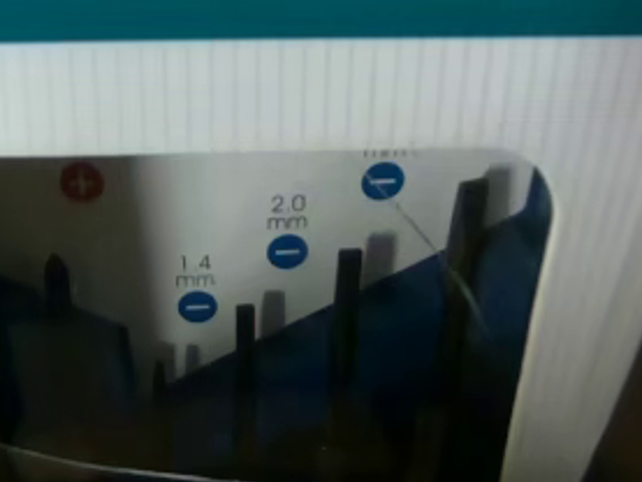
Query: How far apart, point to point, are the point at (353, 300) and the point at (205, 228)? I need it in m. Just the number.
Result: 0.016
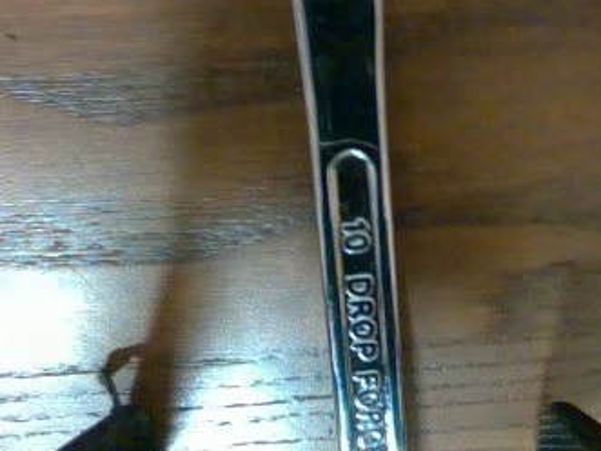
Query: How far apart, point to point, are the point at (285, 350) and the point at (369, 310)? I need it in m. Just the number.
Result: 0.017
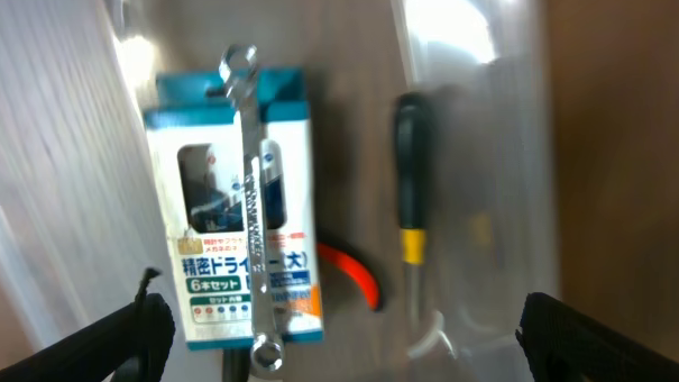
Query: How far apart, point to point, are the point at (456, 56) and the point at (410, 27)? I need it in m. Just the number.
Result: 0.032
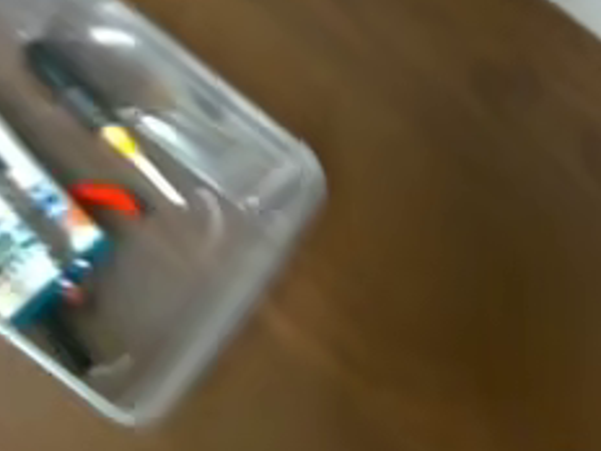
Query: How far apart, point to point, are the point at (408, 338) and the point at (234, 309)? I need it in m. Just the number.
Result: 0.175
